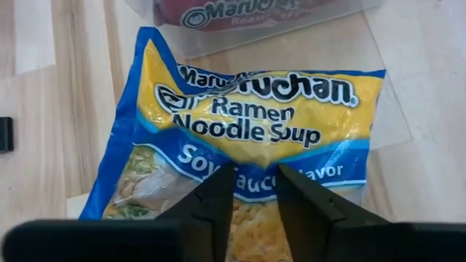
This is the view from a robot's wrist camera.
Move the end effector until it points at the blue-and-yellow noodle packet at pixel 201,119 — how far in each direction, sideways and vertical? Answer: 2.4 centimeters left, then 2.7 centimeters up
